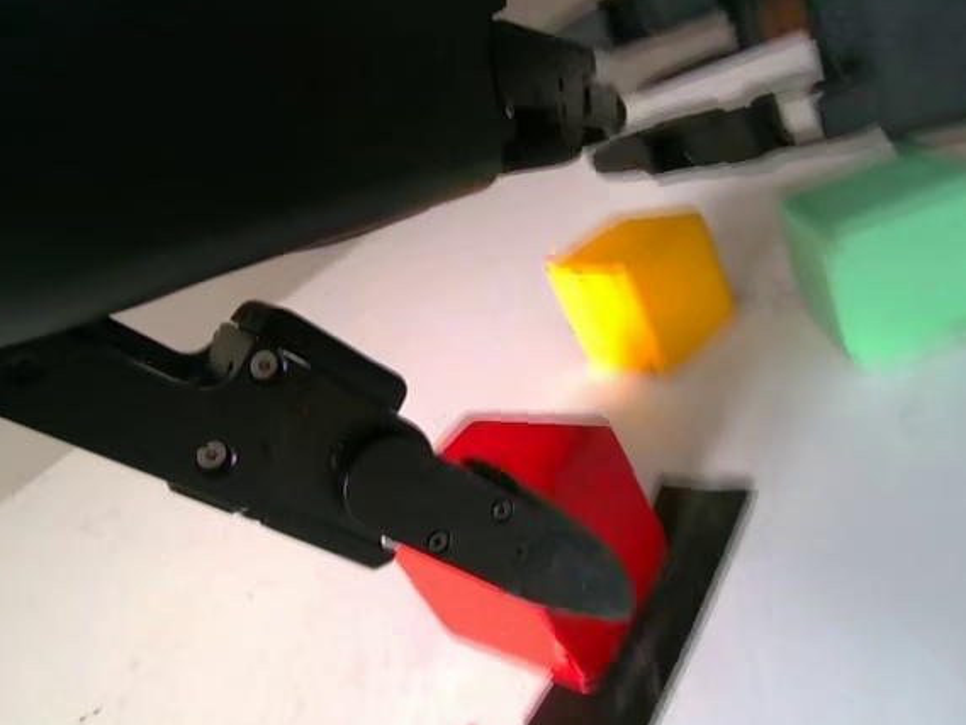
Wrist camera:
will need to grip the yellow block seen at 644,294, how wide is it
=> 5.5 cm
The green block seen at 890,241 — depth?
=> 17.5 cm
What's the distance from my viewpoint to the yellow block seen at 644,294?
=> 21.6 cm
